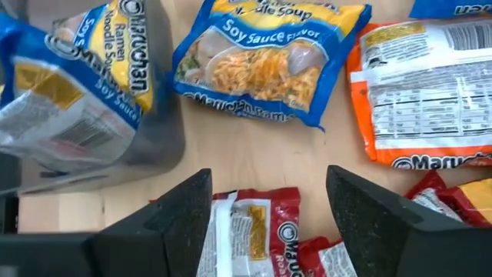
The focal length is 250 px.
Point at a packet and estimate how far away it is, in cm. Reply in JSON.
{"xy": [262, 52], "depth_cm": 18.6}
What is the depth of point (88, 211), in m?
0.225
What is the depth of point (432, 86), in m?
0.164
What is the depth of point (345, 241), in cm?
9.1
